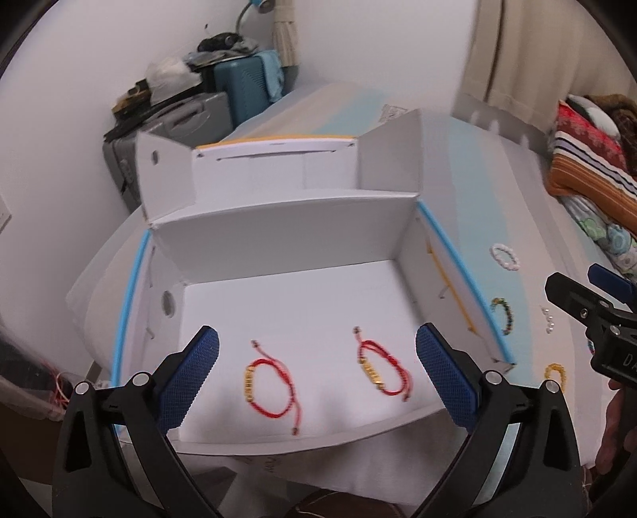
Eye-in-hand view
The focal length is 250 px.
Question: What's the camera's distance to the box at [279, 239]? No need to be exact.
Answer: Approx. 31 cm.

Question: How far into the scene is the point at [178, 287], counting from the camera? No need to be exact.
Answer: Approx. 31 cm.

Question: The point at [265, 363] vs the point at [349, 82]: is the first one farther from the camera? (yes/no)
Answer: No.

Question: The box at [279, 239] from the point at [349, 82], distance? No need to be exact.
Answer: Approx. 119 cm.

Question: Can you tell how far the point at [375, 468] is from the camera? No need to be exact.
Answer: Approx. 19 cm.

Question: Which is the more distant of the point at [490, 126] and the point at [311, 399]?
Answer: The point at [490, 126].

